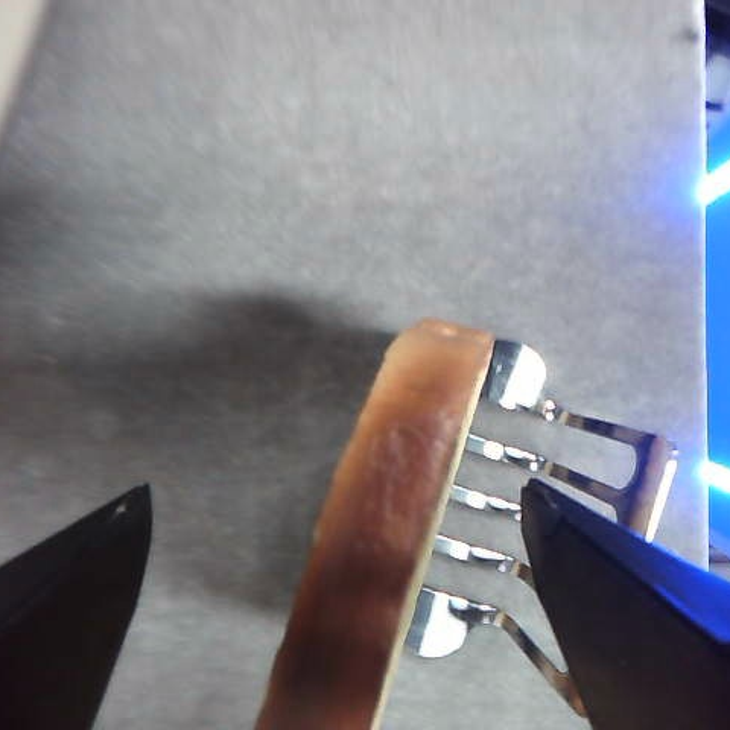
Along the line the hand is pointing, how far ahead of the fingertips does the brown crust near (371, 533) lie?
Around 0.5 inches
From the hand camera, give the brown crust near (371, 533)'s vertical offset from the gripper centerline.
Down: 0.3 inches
